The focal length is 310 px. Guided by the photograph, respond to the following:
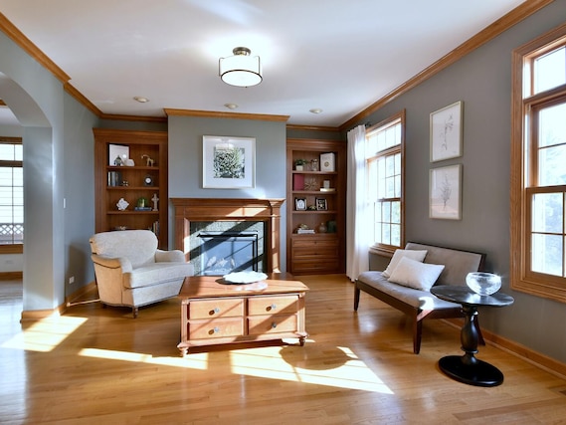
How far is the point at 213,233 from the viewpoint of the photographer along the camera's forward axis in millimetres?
4995

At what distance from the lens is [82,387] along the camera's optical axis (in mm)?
2039

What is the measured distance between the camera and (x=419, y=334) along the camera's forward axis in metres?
2.56

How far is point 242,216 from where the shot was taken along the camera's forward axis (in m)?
5.03

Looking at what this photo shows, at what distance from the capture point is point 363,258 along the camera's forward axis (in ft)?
16.0

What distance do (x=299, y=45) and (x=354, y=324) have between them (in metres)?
2.82

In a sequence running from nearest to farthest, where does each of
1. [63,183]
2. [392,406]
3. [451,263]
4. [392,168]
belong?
1. [392,406]
2. [451,263]
3. [63,183]
4. [392,168]

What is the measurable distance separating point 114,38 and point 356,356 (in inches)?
137

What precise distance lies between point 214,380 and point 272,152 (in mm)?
3767

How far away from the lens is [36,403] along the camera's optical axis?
1869mm

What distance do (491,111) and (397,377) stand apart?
2.39 m

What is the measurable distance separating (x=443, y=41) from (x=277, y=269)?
3.74 metres

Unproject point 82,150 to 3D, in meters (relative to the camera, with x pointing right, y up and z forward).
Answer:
(-2.84, 0.87, 4.32)

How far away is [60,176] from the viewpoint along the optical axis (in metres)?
3.54

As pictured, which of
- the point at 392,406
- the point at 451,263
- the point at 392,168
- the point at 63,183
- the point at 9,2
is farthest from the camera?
the point at 392,168

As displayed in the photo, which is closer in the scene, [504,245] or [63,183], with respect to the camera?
[504,245]

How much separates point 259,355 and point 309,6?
2788mm

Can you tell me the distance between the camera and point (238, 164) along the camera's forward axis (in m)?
5.06

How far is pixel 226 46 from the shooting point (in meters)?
2.95

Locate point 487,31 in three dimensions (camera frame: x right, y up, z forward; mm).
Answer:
(1782, 1577, 2714)

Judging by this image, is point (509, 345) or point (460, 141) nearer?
point (509, 345)

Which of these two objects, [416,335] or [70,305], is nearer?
[416,335]

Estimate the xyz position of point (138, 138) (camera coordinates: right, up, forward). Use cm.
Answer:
(-236, 121, 501)
